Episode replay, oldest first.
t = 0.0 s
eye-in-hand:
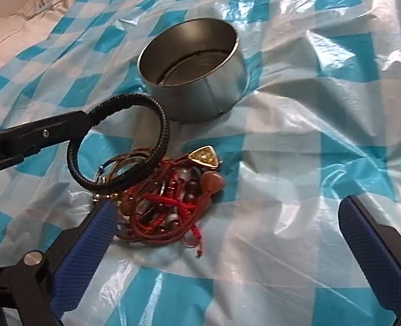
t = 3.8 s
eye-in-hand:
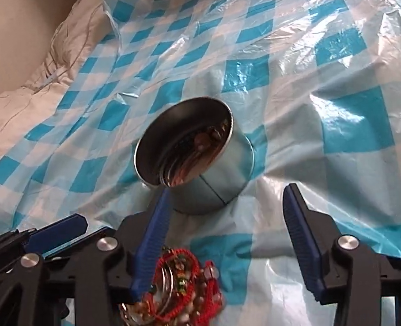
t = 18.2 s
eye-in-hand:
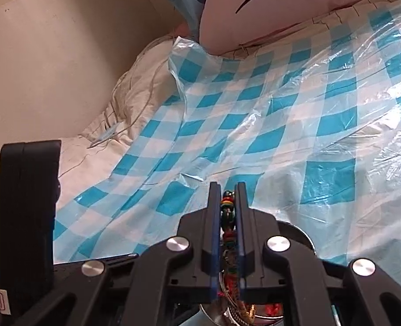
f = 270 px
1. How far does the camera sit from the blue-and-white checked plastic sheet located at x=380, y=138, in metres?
0.245 m
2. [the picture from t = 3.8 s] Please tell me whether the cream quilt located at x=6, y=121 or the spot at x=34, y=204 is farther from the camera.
the cream quilt located at x=6, y=121
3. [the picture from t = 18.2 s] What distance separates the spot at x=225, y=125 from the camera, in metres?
0.521 m
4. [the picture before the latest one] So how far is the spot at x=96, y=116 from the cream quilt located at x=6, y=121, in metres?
0.249 m
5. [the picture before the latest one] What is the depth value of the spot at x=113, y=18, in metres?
0.617 m
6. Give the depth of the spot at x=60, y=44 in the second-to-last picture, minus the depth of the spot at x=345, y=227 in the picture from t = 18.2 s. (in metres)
0.533 m
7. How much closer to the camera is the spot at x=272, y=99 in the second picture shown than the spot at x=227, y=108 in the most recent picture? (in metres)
0.331 m
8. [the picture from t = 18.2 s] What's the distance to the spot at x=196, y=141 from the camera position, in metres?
0.536 m
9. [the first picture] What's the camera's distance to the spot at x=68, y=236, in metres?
0.087 m
